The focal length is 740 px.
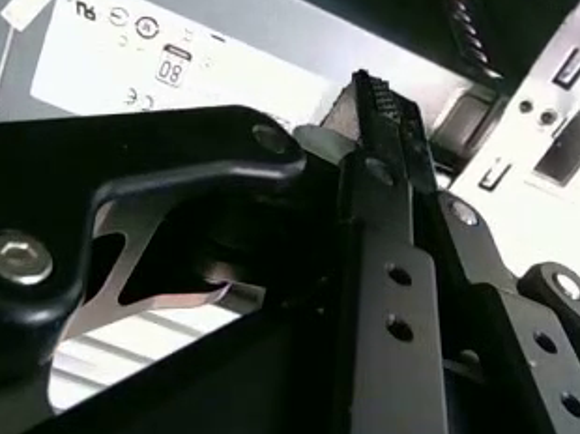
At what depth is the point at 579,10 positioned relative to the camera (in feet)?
0.591

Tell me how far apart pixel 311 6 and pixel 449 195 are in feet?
0.293

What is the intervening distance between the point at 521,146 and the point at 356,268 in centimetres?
12.8

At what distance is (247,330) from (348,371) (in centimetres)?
1.6

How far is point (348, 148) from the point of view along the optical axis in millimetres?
135

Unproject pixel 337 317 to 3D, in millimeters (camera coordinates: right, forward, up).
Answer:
(6, 86, -11)

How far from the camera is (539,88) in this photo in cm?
19.4

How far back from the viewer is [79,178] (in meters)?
0.091

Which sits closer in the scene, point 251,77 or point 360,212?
point 360,212

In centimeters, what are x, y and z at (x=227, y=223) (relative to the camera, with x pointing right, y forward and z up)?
(-0.9, 11.2, -0.1)

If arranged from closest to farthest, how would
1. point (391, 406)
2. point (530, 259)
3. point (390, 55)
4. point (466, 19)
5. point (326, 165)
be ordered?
point (391, 406) → point (326, 165) → point (390, 55) → point (466, 19) → point (530, 259)

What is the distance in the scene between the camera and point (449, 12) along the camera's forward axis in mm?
251

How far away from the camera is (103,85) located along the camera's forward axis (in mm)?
215

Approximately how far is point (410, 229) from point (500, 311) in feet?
0.062

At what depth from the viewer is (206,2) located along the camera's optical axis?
199 millimetres

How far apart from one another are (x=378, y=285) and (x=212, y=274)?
31 mm

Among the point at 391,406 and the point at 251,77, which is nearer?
the point at 391,406

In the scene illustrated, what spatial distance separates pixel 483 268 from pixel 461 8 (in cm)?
17.3

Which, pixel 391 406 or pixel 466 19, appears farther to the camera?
pixel 466 19

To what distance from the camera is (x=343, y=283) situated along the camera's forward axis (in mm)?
91

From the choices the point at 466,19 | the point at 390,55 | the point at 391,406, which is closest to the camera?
the point at 391,406

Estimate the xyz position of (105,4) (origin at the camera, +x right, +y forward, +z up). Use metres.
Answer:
(-0.050, 0.201, 0.058)

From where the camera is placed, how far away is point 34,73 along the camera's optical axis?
0.704ft
